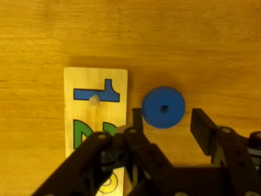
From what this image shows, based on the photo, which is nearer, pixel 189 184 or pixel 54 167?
pixel 189 184

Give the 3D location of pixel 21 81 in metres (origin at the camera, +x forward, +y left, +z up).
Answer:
(0.181, 0.098, 0.015)

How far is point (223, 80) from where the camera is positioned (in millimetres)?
174

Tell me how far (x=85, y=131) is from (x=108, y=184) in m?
0.06

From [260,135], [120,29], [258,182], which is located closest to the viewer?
[258,182]

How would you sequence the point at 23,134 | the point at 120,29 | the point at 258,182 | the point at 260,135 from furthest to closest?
the point at 23,134, the point at 120,29, the point at 260,135, the point at 258,182

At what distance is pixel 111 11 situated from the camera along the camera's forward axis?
6.53 inches

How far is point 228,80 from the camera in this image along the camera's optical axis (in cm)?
17.3

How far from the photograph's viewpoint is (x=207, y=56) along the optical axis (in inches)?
6.69

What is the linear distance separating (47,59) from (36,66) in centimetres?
1.3

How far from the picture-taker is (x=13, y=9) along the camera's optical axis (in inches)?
6.65

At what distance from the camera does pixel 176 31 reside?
0.17 m

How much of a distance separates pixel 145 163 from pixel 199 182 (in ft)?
0.08

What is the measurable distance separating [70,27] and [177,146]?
14.3 centimetres

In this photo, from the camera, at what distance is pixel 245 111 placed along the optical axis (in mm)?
178

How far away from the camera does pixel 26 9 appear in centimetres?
16.8

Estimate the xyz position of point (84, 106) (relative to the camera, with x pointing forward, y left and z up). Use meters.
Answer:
(0.176, 0.040, -0.008)

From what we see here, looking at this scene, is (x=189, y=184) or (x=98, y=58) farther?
(x=98, y=58)

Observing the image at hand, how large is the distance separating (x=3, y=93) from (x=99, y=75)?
9.1cm

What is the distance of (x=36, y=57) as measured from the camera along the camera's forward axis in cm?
17.6

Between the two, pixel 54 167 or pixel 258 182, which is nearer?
pixel 258 182

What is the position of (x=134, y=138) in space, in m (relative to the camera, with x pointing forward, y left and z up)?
(0.116, -0.003, -0.024)

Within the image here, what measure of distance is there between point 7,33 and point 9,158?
11.8 centimetres
